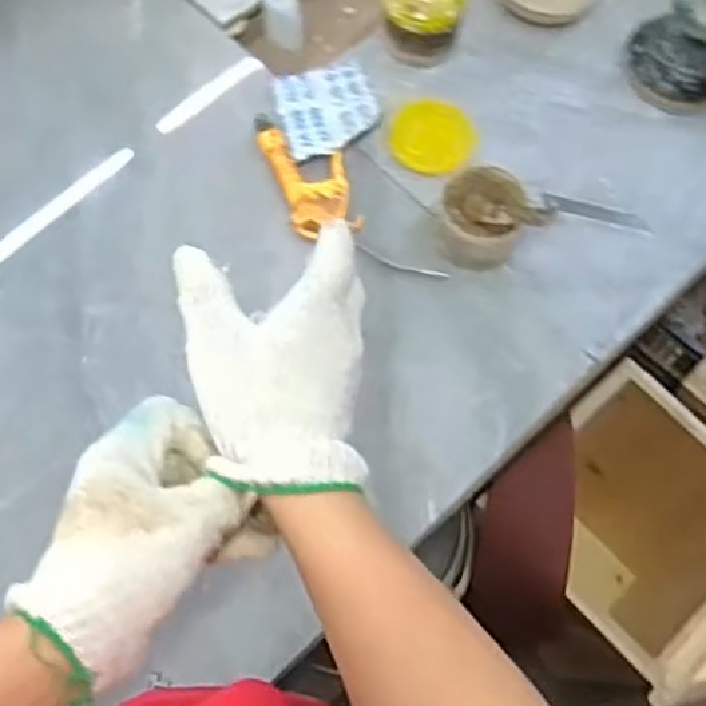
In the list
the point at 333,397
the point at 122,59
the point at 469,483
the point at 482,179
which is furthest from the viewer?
the point at 122,59

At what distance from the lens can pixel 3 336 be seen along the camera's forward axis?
28.88 inches

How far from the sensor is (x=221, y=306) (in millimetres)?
448

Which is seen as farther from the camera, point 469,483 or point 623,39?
point 623,39

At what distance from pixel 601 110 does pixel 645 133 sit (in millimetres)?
49

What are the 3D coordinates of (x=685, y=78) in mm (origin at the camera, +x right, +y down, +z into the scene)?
(320, -265, 827)

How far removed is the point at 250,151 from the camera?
0.813 metres

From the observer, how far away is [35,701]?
0.356 m

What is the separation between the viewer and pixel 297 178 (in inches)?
31.38

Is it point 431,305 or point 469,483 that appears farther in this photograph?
point 431,305

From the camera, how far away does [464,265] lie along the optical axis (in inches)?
30.85

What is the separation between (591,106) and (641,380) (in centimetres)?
31.2

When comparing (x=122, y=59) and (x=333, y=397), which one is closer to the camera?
(x=333, y=397)

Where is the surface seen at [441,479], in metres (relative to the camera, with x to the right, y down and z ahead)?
(0.072, 0.101, 0.697)

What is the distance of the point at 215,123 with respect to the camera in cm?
82.6

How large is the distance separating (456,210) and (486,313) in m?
0.097

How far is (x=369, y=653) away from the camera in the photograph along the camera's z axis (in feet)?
1.190

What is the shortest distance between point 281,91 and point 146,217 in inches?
7.65

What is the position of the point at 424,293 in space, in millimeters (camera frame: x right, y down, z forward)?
(64, -53, 772)

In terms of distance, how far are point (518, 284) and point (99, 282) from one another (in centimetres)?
36.5

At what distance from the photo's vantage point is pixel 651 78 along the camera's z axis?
846mm

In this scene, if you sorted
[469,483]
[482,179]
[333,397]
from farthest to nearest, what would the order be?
[482,179], [469,483], [333,397]

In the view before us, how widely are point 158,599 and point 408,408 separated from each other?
37.3 centimetres
